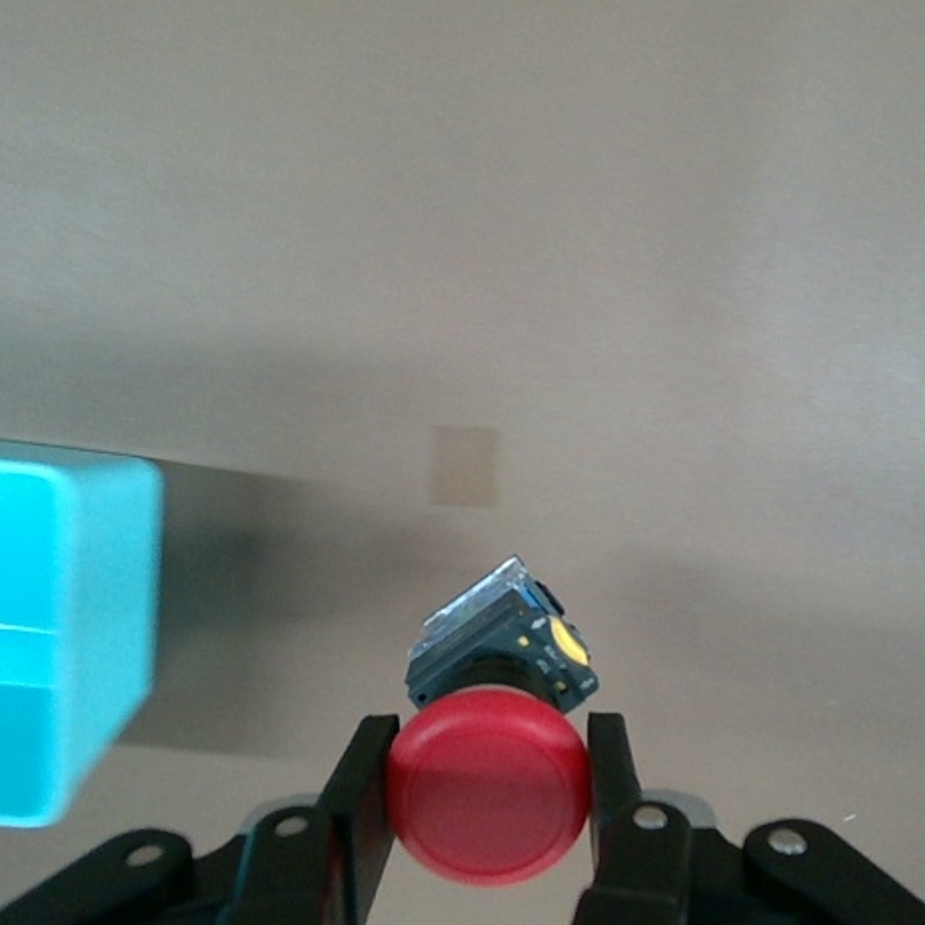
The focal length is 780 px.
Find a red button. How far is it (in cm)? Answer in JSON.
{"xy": [488, 768], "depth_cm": 14.8}
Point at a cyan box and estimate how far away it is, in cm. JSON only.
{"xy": [26, 542], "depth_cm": 29.2}
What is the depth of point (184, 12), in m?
0.266
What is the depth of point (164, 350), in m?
0.283
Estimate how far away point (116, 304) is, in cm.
27.9
